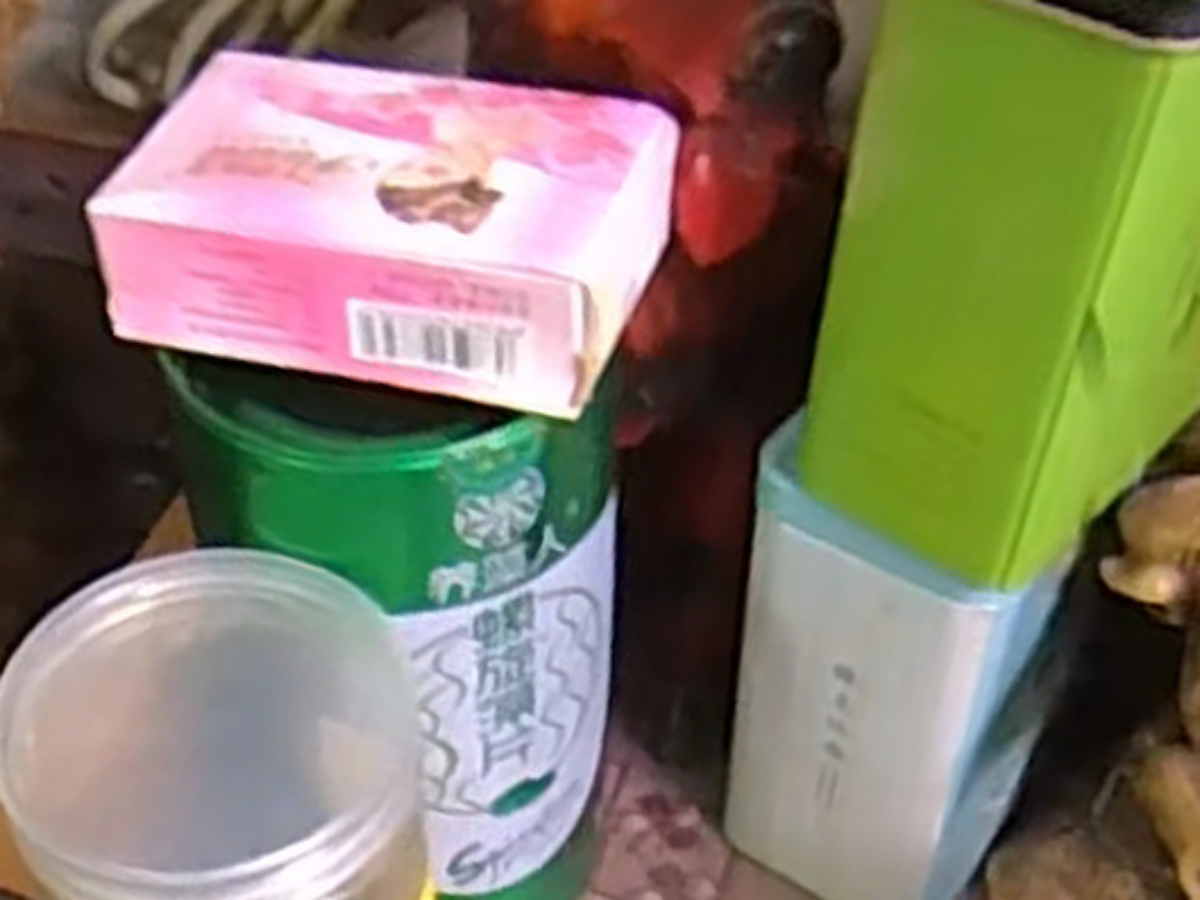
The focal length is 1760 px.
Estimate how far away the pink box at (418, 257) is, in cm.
36.0
